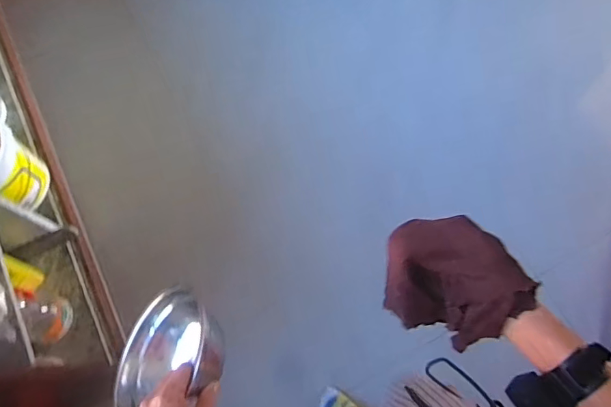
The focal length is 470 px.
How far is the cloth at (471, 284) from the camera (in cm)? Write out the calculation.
Edge pixels: (385, 283), (539, 284)
Actual size ≈ 17.1 cm
Apparent size = √((539 − 385)² + (284 − 283)²) = 154 px
Distance from the camera = focal length × actual size / apparent size = 470 × 17.1 / 154 = 52.2 cm
